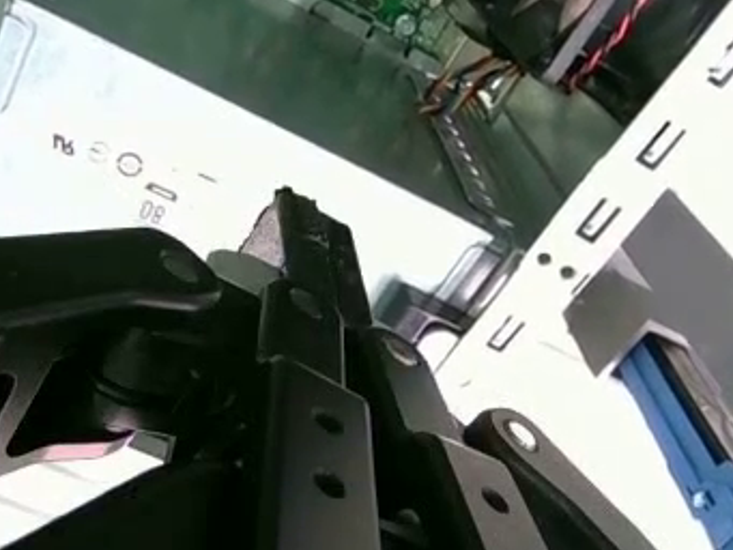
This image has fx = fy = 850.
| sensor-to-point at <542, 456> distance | 11.8cm |
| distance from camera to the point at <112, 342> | 10.2cm |
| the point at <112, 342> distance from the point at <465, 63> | 25.3cm |
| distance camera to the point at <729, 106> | 20.1cm |
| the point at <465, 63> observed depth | 33.0cm |
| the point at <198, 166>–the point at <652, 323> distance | 24.5cm |
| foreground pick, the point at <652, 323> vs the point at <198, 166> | the point at <198, 166> |
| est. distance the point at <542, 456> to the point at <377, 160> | 12.6cm |
